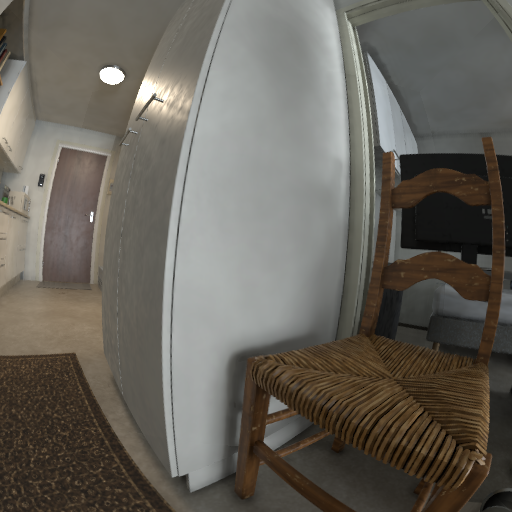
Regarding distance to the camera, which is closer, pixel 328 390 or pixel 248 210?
pixel 328 390

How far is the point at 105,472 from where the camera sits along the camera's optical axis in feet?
1.272

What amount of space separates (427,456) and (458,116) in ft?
9.844

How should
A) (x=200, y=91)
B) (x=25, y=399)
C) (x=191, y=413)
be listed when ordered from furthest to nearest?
(x=25, y=399) > (x=191, y=413) > (x=200, y=91)

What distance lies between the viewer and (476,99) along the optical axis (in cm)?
126.2

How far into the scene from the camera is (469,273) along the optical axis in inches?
16.46

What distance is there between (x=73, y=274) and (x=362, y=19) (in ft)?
13.823

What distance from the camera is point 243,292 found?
19.81 inches

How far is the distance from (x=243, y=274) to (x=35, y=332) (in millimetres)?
1640

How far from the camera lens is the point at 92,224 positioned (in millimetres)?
3046

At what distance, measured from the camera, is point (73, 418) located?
55.5cm

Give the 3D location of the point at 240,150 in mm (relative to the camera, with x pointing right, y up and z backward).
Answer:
(-32, 220, -472)

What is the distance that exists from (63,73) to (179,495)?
130.47 inches

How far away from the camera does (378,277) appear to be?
620 millimetres

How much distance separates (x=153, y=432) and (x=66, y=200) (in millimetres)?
3615

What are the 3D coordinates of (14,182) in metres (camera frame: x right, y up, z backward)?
(-3.432, 1.045, -2.096)

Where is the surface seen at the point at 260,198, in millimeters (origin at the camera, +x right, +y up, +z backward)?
(10, 126, -520)

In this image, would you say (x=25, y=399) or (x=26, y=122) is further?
(x=26, y=122)

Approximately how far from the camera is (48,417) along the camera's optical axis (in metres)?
0.496

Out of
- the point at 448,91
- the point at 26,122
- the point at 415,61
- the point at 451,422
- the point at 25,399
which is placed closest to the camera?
the point at 451,422

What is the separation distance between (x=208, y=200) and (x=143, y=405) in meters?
0.523

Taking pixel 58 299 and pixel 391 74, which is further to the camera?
pixel 58 299

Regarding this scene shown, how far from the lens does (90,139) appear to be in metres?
2.842
